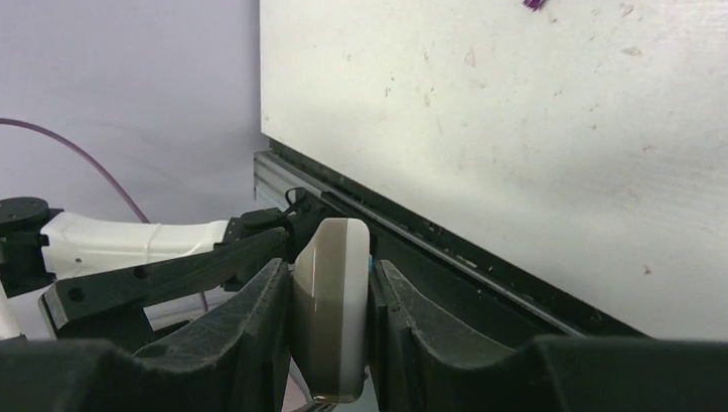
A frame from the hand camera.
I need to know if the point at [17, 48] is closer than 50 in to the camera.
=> Yep.
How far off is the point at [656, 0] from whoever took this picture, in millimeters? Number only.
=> 241
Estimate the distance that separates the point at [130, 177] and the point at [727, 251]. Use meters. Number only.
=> 0.726
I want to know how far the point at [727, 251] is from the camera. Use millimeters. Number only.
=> 229
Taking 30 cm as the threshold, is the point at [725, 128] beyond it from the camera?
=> Nope.
